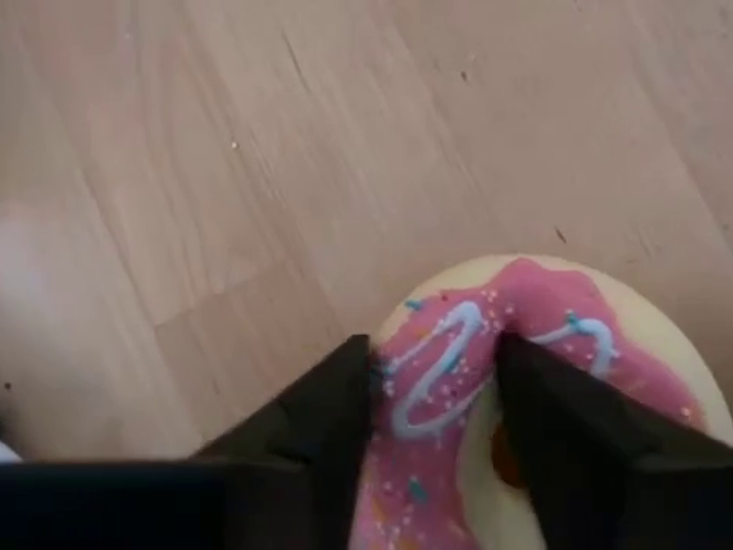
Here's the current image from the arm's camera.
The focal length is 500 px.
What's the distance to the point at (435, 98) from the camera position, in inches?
5 in
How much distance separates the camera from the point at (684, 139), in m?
0.11 m
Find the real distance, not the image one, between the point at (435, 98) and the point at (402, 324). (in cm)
6 cm
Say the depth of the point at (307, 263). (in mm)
127 mm
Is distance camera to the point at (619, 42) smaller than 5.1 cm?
No
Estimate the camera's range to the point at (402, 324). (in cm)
10 cm
